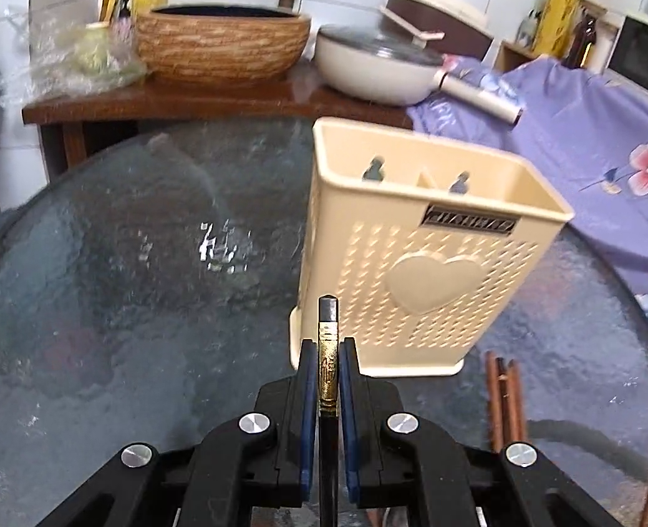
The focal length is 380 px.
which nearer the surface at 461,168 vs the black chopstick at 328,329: black chopstick at 328,329
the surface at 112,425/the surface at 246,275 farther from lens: surface at 246,275
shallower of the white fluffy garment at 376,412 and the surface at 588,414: White fluffy garment not visible.
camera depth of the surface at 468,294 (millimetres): 215
